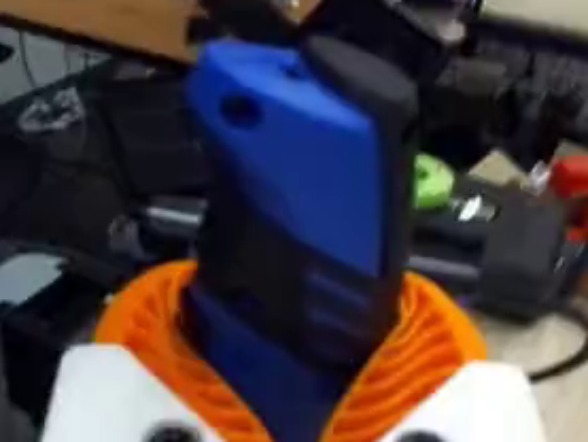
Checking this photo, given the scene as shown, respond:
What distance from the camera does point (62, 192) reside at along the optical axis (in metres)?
2.16

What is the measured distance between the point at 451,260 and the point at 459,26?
1.04 metres

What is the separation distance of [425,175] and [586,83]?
2.50 meters

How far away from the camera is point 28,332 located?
38.3cm

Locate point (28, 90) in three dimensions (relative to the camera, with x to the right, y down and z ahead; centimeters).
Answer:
(-86.8, -42.7, 252.4)

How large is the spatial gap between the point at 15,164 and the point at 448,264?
1.09m

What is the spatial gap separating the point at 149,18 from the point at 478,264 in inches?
39.90

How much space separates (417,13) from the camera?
5.262ft

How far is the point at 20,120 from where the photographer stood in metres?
2.41

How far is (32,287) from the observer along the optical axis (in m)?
0.41

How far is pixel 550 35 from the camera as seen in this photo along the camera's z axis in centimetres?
206.6

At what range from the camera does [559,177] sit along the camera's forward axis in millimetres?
1189

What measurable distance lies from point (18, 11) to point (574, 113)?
2.02m

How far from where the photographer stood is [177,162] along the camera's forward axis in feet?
3.15

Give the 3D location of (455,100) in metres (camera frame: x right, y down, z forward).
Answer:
(0.575, -0.429, 2.802)

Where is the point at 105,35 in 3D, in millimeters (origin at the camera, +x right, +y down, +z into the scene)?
(-352, -346, 1443)

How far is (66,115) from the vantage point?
250.1 centimetres
